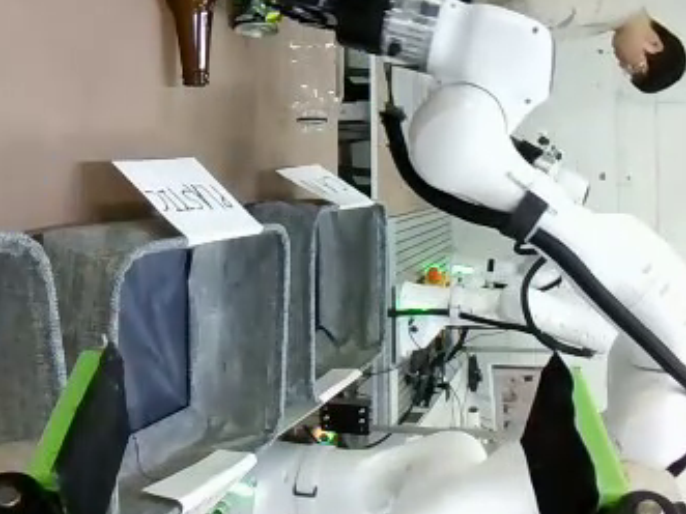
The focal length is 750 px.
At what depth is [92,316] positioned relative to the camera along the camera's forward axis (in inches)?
18.77

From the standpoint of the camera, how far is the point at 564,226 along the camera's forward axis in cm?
69.0

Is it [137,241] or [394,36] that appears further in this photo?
[394,36]

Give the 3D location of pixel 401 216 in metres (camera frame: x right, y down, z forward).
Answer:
(0.169, -0.116, 2.175)

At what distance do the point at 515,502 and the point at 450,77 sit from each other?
50.3cm

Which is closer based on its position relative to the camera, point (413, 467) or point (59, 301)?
point (59, 301)

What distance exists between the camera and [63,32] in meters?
0.541

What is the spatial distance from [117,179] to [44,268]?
0.740 ft

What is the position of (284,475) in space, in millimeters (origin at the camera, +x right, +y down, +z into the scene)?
(-77, 305, 1017)

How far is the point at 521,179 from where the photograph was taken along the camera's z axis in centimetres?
69.1

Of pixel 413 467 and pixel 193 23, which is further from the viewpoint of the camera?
pixel 413 467

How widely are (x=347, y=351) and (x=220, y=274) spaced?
0.369 meters

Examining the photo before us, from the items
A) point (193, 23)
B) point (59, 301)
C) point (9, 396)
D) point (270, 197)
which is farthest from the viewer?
point (270, 197)

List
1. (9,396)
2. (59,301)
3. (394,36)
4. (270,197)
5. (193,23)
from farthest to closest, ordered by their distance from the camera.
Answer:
(270,197), (394,36), (193,23), (59,301), (9,396)

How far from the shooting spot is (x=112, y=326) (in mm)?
469

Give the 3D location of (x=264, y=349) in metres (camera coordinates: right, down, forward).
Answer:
(-0.078, 0.094, 0.752)

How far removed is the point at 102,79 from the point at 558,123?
2770 mm

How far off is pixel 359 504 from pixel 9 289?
2.287ft

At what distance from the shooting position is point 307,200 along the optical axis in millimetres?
961

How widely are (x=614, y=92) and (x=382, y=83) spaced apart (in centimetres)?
141.7

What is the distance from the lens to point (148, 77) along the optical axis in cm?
66.0

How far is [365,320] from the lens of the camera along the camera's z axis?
1078mm

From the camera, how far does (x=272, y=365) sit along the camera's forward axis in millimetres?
750
